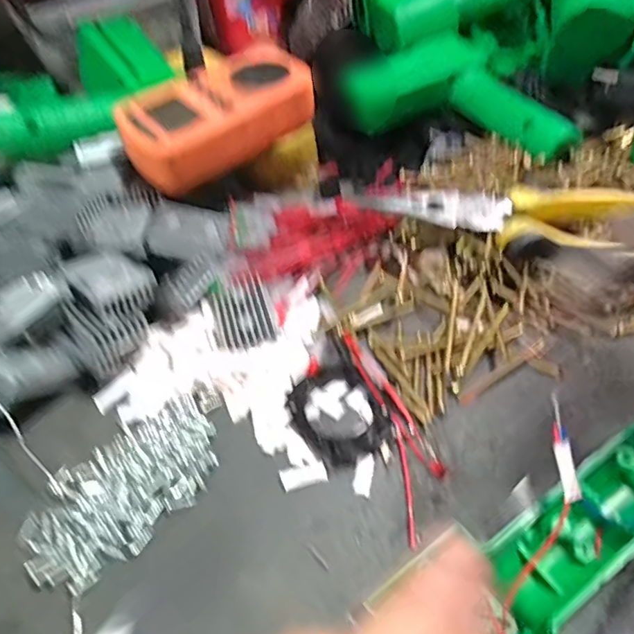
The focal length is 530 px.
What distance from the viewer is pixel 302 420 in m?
0.268

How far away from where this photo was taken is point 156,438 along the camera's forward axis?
267mm

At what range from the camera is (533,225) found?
296 millimetres

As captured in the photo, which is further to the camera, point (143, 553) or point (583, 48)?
point (583, 48)

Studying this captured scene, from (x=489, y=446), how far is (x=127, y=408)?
0.189 metres

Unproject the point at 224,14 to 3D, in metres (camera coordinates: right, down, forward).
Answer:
(-0.091, -0.298, 0.518)

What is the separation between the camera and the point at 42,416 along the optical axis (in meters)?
0.294

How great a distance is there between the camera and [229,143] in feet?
1.094

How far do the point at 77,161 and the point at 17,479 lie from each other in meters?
0.213

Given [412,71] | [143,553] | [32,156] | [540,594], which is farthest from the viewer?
[412,71]

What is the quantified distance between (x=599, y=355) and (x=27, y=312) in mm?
306

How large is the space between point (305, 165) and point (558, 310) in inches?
7.90

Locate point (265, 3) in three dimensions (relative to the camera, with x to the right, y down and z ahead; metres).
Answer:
(-0.052, -0.314, 0.528)

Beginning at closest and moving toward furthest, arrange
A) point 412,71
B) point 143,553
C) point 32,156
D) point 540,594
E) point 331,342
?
point 540,594 < point 143,553 < point 331,342 < point 32,156 < point 412,71

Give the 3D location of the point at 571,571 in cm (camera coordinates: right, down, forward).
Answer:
(10.0, 9.9, 20.5)

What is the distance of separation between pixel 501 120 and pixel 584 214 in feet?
0.335

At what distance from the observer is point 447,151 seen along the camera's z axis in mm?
368

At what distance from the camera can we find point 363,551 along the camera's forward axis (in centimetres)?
23.5

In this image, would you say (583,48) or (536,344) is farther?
(583,48)

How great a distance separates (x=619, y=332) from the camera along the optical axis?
291 mm

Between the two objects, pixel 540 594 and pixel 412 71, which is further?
pixel 412 71

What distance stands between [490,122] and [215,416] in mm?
279

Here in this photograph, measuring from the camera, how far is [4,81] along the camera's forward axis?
1.518 feet
